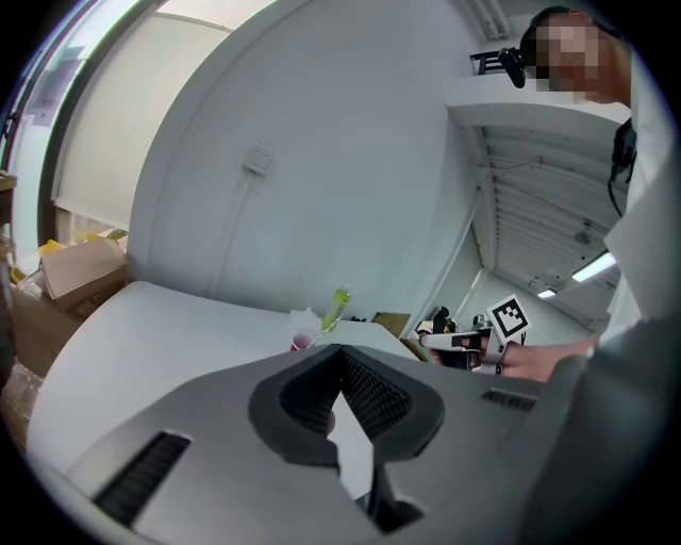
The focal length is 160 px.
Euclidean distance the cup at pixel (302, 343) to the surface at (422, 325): 109.3 inches.
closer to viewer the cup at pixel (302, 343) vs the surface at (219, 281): The cup at pixel (302, 343).
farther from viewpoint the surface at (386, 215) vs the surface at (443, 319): The surface at (443, 319).
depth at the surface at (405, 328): 64.9 inches.
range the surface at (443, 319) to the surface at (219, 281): 120.5 inches.
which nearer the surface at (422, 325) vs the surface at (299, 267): The surface at (299, 267).
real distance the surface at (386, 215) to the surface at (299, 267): 21.2 inches.
